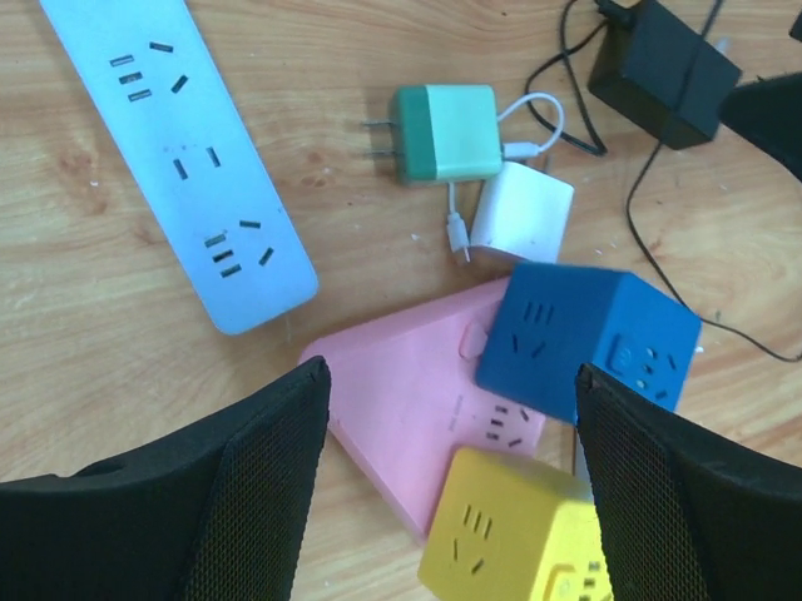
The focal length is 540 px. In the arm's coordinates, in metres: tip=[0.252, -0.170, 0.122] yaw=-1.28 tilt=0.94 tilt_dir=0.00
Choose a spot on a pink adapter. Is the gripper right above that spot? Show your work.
Pink adapter: at (410, 410)
Spot straight below the gripper: (387, 352)
Offset right in the picture: about 0.011 m
Offset up in the picture: about -0.023 m
Picture right, in the arm's axes = (cos(yaw), sin(yaw)) = (cos(-1.28), sin(-1.28)) = (0.287, -0.958)
Picture up, in the arm's axes = (-sin(yaw), cos(yaw)) = (0.958, 0.287)
Move = offset right * picture right + offset up * picture up = 0.011 * (0.287, -0.958) + (-0.023) * (0.958, 0.287) = (-0.019, -0.017) m
New position = tip + move = (0.252, -0.170) + (-0.019, -0.017) = (0.233, -0.187) m
Length of the move = sqrt((-0.019)^2 + (-0.017)^2) = 0.025 m
Lined up (within 0.02 m)? 0.025 >= 0.02, so no
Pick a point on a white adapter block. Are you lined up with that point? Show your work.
White adapter block: at (138, 53)
Spot straight below the gripper: (387, 352)
Offset right in the picture: about -0.092 m
Offset up in the picture: about 0.108 m
Picture right, in the arm's axes = (cos(yaw), sin(yaw)) = (cos(-1.28), sin(-1.28)) = (0.287, -0.958)
Picture up, in the arm's axes = (-sin(yaw), cos(yaw)) = (0.958, 0.287)
Move = offset right * picture right + offset up * picture up = -0.092 * (0.287, -0.958) + 0.108 * (0.958, 0.287) = (0.077, 0.119) m
New position = tip + move = (0.252, -0.170) + (0.077, 0.119) = (0.329, -0.051) m
Length of the move = sqrt(0.077^2 + 0.119^2) = 0.142 m
Lined up (within 0.02 m)? 0.142 >= 0.02, so no
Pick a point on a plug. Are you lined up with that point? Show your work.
Plug: at (650, 44)
Spot straight below the gripper: (387, 352)
Offset right in the picture: about 0.134 m
Offset up in the picture: about 0.153 m
Picture right, in the arm's axes = (cos(yaw), sin(yaw)) = (cos(-1.28), sin(-1.28)) = (0.287, -0.958)
Picture up, in the arm's axes = (-sin(yaw), cos(yaw)) = (0.958, 0.287)
Move = offset right * picture right + offset up * picture up = 0.134 * (0.287, -0.958) + 0.153 * (0.958, 0.287) = (0.185, -0.084) m
New position = tip + move = (0.252, -0.170) + (0.185, -0.084) = (0.437, -0.254) m
Length of the move = sqrt(0.185^2 + (-0.084)^2) = 0.203 m
Lined up (within 0.02 m)? 0.203 >= 0.02, so no
